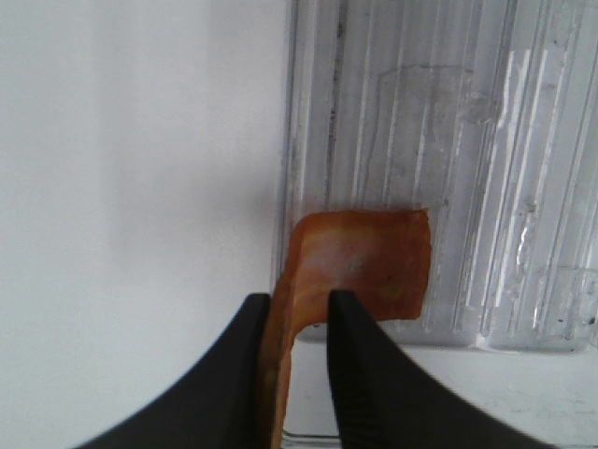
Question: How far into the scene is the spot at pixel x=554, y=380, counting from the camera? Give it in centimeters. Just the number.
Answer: 18.9

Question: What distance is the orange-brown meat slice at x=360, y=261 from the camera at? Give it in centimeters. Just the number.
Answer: 16.9

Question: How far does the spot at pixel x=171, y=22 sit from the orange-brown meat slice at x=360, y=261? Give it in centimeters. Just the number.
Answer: 10.4

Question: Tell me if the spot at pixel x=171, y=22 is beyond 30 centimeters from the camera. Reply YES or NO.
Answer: NO

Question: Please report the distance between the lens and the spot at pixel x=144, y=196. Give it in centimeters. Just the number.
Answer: 16.7

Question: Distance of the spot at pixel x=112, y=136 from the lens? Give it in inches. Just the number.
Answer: 6.3

